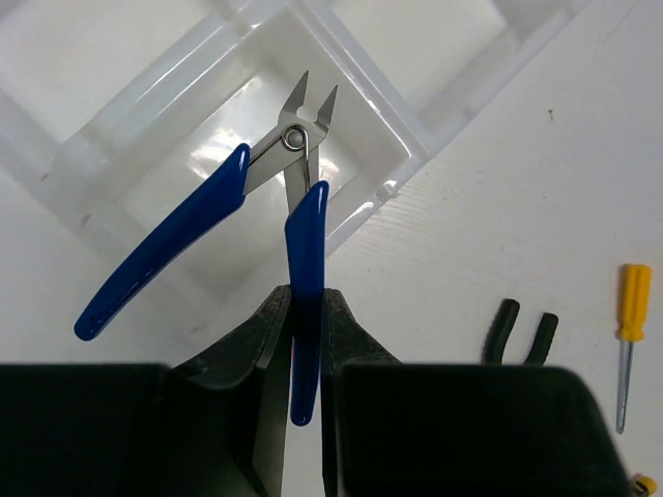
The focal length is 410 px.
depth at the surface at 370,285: 31.3cm
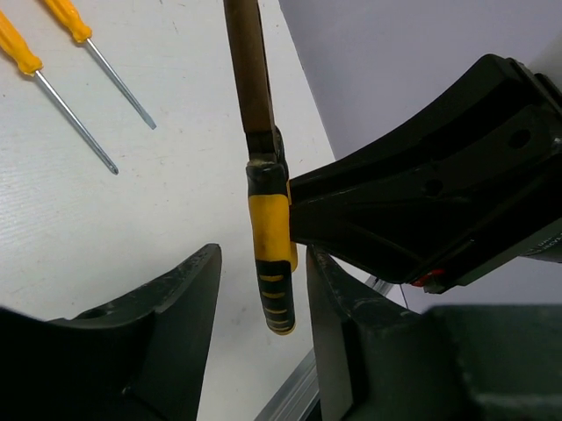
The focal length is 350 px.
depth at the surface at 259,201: 12.5cm
